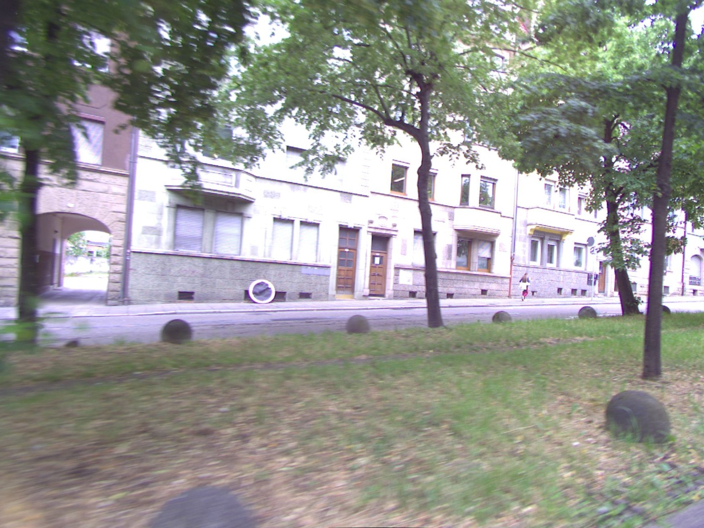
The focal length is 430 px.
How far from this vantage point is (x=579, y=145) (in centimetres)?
467

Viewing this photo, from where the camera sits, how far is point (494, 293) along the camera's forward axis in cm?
2378

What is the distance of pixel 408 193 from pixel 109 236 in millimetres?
12737

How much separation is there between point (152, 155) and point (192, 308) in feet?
19.0

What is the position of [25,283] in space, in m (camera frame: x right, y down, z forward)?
(-1.90, 0.11, 2.67)

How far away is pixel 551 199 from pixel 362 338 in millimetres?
21920

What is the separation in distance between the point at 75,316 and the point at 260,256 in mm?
7098

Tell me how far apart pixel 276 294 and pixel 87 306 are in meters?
6.63

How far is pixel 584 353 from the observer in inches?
244

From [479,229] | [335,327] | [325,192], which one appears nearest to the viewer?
[335,327]

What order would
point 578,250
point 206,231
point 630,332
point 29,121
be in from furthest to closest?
point 578,250, point 206,231, point 630,332, point 29,121

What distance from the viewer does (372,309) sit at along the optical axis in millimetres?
15632

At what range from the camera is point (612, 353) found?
636 cm

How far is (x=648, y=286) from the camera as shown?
206 inches

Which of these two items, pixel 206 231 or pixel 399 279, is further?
pixel 399 279

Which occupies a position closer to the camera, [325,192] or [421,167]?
[421,167]

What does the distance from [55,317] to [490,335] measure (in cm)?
1107

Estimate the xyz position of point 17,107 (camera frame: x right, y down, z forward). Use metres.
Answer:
(-1.61, -0.72, 2.21)

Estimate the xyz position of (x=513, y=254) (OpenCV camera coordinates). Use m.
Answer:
(9.37, -0.50, 24.51)

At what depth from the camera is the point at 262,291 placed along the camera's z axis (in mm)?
17816

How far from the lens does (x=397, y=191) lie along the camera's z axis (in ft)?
69.6

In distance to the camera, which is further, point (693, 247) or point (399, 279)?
point (693, 247)

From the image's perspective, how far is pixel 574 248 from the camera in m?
27.9
